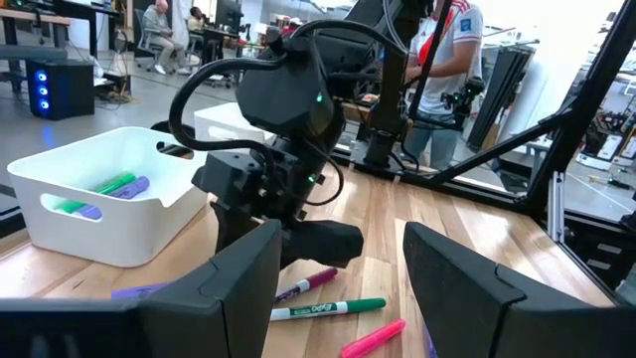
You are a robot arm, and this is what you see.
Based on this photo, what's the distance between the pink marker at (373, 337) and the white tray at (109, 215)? It comes to 263 mm.
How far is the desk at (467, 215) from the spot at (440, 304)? The distance is about 620 mm.
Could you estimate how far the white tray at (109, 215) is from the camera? 285 mm from the camera.
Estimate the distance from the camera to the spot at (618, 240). Somewhere near 696 mm.
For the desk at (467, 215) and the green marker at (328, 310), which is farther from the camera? Looks like the desk.
